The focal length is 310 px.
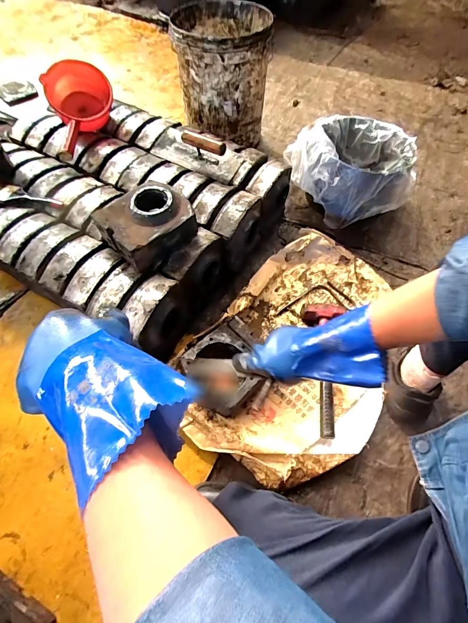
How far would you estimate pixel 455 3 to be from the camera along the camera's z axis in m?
1.44

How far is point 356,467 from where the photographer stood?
66.1 cm

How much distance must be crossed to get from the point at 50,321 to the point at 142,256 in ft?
1.25

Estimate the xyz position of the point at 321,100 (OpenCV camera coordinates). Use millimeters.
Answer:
(356, -853, 1258)

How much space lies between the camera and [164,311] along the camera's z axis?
2.124 ft

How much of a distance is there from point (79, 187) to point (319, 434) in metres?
0.84

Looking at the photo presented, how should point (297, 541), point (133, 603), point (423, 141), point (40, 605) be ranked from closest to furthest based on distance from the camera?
point (133, 603) < point (297, 541) < point (40, 605) < point (423, 141)

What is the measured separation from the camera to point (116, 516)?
185 mm

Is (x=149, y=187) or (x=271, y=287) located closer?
(x=149, y=187)

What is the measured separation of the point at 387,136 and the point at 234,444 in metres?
0.97

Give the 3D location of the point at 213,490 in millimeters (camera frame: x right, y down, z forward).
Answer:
(-41, 350, 609)

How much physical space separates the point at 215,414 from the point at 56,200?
64.9 cm

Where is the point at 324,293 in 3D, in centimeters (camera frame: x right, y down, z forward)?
(25.2, -4.9, 86.3)

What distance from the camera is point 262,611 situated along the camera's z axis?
0.478ft

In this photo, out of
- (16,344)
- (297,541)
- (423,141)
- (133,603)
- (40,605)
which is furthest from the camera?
(423,141)

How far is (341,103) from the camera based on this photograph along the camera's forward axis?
50.15 inches

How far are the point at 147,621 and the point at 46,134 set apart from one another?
113.9 cm

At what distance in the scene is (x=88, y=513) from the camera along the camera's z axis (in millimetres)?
187

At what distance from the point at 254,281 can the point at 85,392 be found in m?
0.65

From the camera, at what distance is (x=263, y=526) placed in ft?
0.86

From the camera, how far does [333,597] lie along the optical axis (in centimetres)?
22.1

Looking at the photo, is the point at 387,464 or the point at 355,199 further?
the point at 355,199

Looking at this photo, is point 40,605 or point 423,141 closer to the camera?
point 40,605
